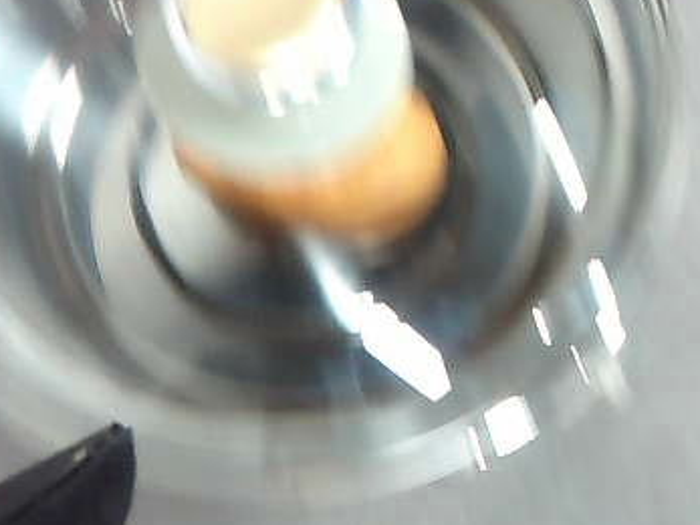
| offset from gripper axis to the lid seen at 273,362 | Left by 0.066 m, down by 0.088 m. |
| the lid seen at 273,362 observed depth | 0.355 m. |
